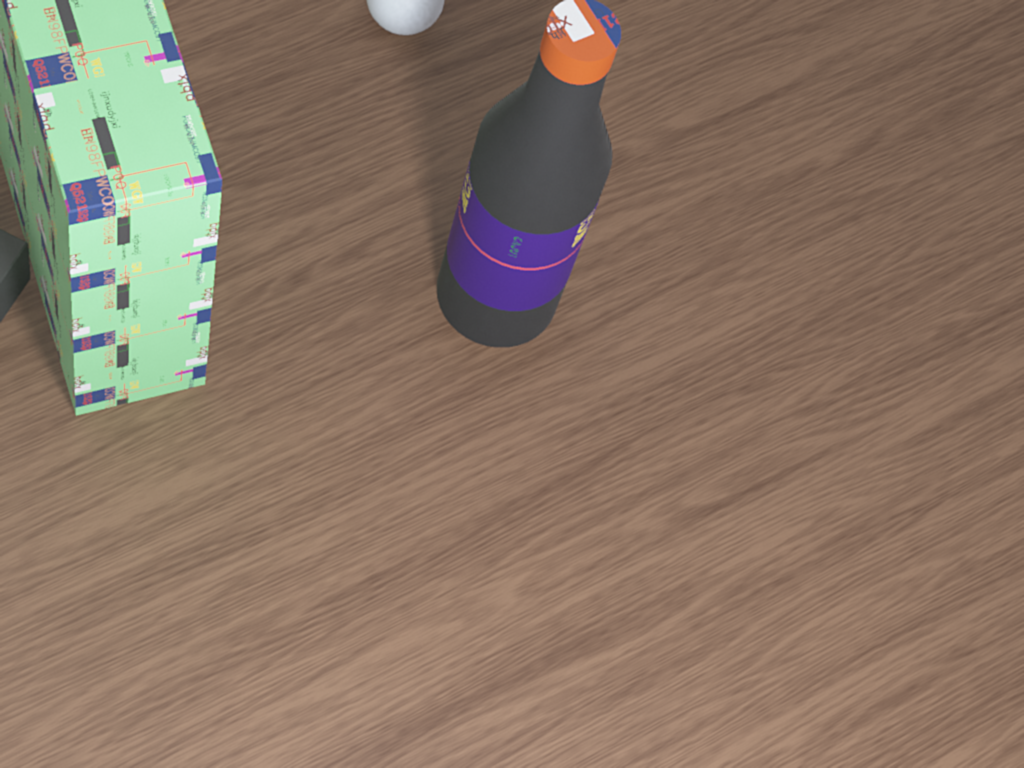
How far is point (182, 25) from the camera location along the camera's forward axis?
3.778 ft

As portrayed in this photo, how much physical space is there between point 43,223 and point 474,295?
20.3cm

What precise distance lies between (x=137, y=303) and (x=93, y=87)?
0.348ft

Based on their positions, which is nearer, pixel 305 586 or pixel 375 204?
pixel 305 586

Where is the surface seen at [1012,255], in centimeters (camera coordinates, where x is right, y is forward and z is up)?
(25.7, 117.2, 6.6)

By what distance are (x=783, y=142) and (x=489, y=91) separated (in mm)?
154

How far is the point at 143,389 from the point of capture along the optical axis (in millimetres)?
1052

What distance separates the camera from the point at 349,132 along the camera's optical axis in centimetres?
114.1

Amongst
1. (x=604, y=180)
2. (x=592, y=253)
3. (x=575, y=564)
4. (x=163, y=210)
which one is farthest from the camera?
(x=592, y=253)

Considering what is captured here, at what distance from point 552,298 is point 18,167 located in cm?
25.2

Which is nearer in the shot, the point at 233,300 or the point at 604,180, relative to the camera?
the point at 604,180

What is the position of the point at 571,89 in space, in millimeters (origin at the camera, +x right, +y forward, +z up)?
(24, 922, 119)

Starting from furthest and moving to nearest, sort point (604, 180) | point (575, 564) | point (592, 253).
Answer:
point (592, 253) → point (575, 564) → point (604, 180)

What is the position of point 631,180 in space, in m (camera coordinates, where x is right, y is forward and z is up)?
(0.060, 1.155, 0.103)

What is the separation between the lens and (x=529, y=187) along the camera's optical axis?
3.189 ft

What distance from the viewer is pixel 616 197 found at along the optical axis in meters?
1.15

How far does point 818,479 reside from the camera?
3.610 feet

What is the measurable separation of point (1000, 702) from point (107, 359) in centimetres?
44.1

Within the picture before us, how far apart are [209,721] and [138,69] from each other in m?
0.29

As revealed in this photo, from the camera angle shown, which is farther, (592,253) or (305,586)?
(592,253)

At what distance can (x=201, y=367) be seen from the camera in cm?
105.2

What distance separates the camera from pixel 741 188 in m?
1.16

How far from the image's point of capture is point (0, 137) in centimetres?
108.0
